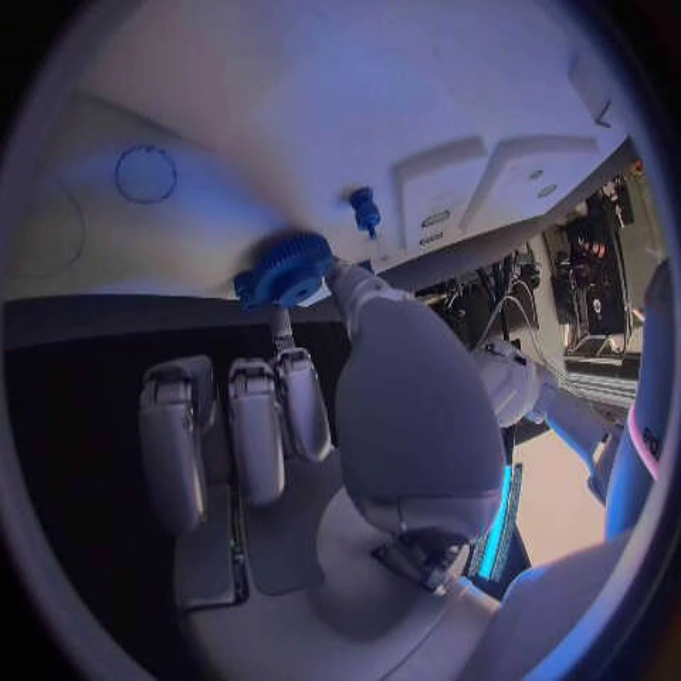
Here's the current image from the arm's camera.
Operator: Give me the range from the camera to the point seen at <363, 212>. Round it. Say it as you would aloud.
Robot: Nine centimetres
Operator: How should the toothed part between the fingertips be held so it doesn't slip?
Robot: Pinch it firmly by opposite sides.
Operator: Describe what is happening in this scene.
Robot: A grey robot hand is pinching a blue gear-like part beside a pale surface. Another small blue part is on that surface, along with some raised shapes and a drawn circle. Cables and other equipment are visible in the background on the right.
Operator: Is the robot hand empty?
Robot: No, it's holding something.
